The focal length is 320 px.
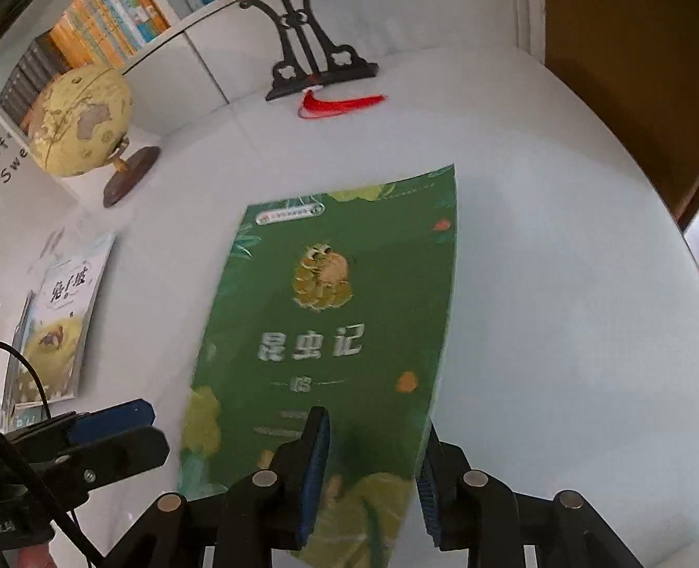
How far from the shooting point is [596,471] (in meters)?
0.099

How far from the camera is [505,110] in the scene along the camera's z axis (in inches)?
9.92

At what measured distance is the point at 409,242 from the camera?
0.183 meters

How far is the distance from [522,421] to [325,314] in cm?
11.8

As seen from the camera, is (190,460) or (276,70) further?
(276,70)

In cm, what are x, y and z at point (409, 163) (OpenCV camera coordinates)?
(4.5, -9.6, 23.7)

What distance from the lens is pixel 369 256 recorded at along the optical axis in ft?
0.618

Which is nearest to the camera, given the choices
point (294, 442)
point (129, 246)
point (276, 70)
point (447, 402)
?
point (294, 442)

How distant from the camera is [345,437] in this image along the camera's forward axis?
12.9 centimetres

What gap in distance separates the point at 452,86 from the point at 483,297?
0.268 m

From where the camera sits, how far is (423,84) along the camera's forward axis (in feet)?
1.022

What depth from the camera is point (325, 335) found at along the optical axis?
0.170m

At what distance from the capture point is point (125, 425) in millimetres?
137

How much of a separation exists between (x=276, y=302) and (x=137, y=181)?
0.419 m

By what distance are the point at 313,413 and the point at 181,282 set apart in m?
0.195

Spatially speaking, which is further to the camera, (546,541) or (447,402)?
(447,402)

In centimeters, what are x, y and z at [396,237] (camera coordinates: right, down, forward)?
(2.7, -2.8, 18.9)
